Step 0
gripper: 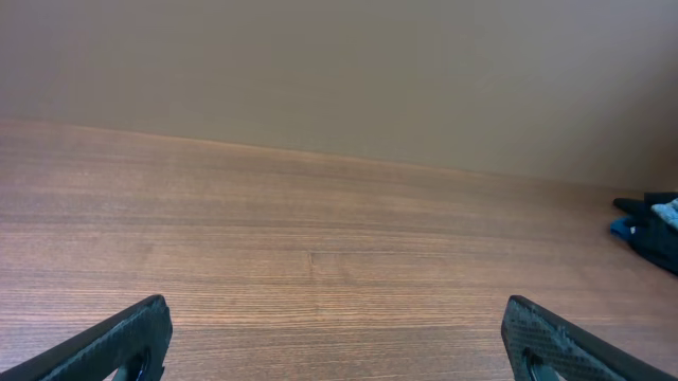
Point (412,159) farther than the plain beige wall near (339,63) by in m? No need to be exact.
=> Roughly 0.12 metres.
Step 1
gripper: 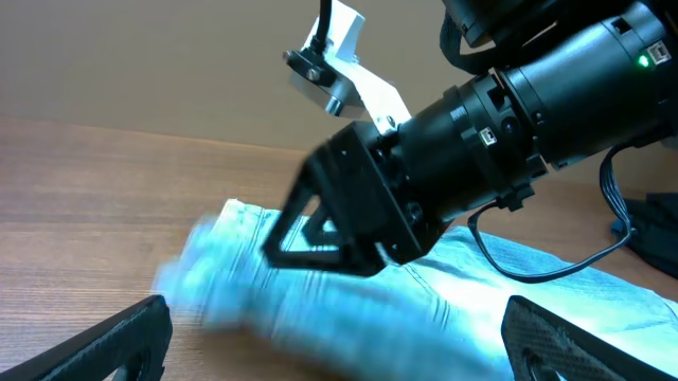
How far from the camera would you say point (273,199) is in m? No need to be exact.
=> Roughly 0.46 metres.
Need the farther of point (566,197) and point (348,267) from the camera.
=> My answer is point (566,197).
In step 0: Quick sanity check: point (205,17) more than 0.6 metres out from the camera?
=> No
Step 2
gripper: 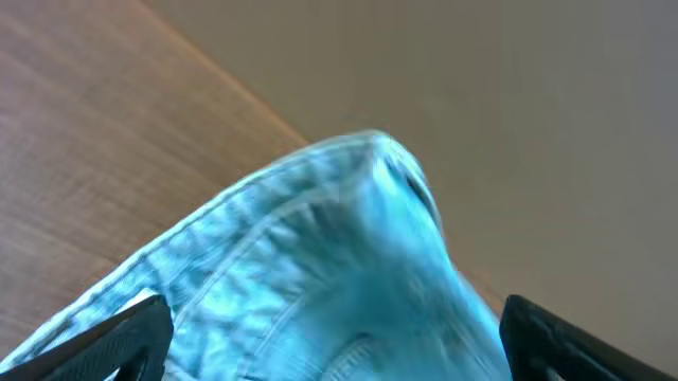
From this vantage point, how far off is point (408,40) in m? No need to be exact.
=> Its depth is about 0.24 metres.
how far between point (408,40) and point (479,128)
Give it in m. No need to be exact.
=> Estimated: 0.09 metres.
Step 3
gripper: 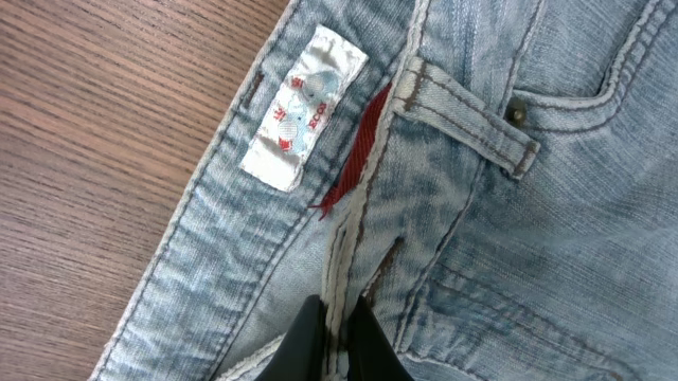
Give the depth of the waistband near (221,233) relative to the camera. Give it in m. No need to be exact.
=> That's 0.11 metres.
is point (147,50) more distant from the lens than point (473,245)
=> No
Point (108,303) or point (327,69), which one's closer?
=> Point (327,69), by the look of it.
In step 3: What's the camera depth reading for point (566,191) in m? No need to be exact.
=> 0.13 metres or so.
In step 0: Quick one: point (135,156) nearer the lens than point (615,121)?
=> Yes
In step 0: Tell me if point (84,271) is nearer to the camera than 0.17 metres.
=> No
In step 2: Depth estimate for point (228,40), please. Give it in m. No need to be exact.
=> 0.26 metres.
